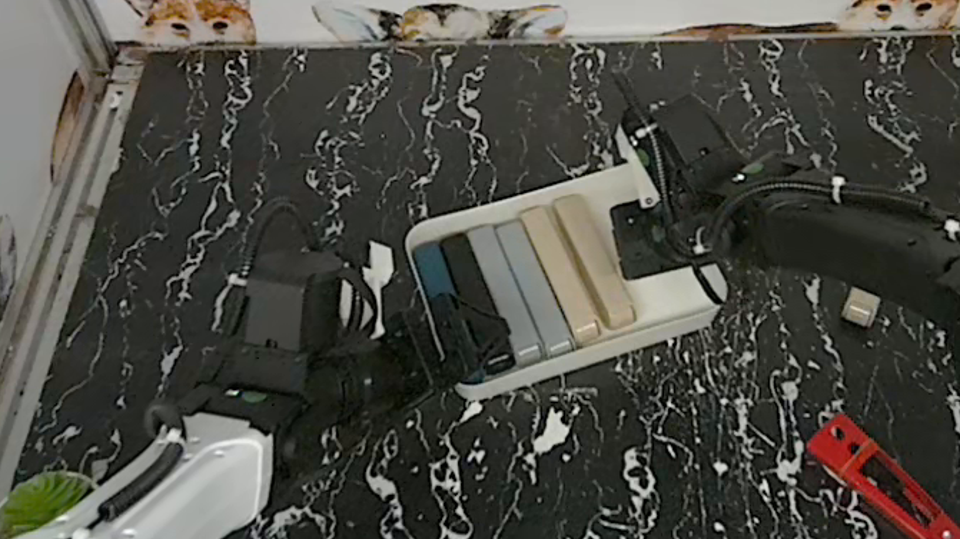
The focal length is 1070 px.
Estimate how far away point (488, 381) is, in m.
0.938
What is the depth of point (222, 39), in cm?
127.3
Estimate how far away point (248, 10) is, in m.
1.242
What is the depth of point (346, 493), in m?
0.908
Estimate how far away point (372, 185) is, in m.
1.114
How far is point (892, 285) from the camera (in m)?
0.628
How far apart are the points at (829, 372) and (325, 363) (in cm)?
46.6
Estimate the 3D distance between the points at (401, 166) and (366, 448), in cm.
31.5
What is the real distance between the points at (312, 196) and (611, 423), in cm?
39.7
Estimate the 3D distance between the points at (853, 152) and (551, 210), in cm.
34.1
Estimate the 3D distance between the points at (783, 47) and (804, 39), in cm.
3.1
